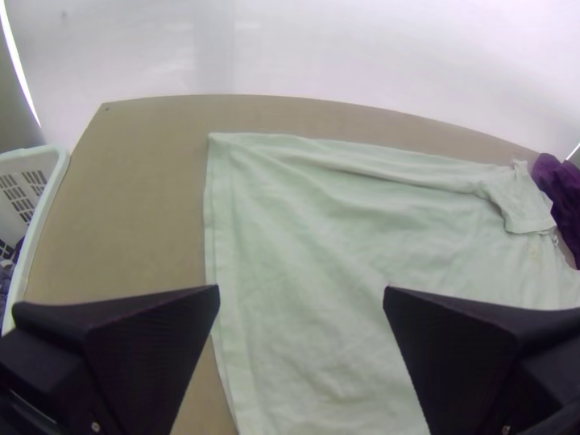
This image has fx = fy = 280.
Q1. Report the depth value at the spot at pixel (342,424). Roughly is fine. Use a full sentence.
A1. The spot at pixel (342,424) has a depth from the camera of 20 centimetres.

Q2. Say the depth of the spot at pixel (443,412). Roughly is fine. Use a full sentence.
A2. The spot at pixel (443,412) is at a depth of 6 centimetres.

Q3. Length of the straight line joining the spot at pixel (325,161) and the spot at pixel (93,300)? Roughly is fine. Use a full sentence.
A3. The estimated distance from the spot at pixel (93,300) to the spot at pixel (325,161) is 34 centimetres.

